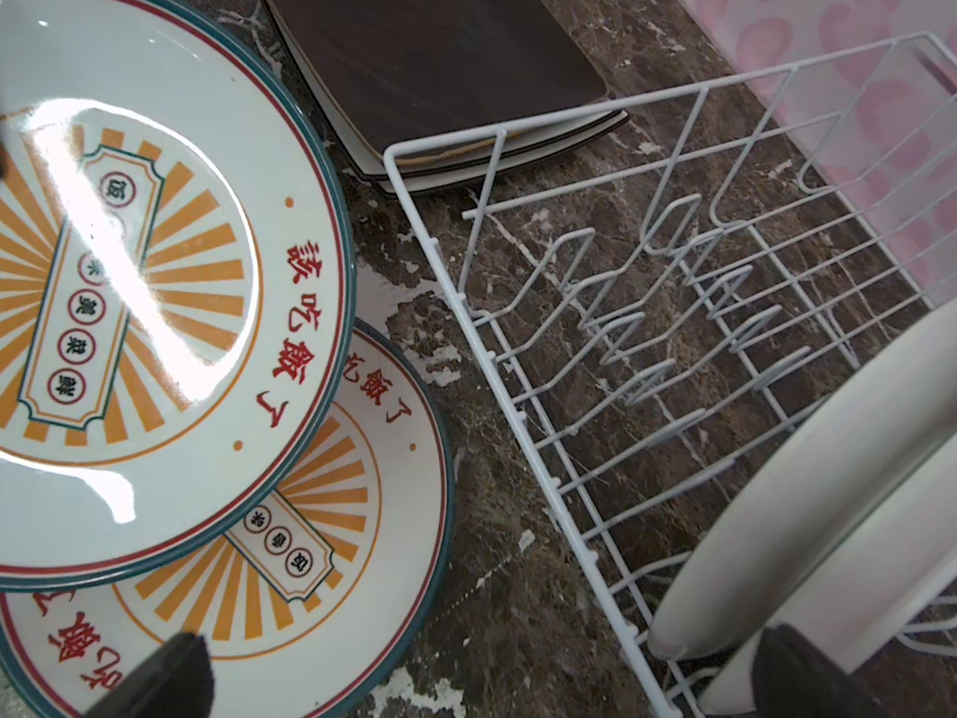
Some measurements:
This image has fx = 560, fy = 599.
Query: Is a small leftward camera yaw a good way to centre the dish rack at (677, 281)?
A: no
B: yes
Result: A
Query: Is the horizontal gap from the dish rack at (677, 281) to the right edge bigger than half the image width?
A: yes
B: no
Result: B
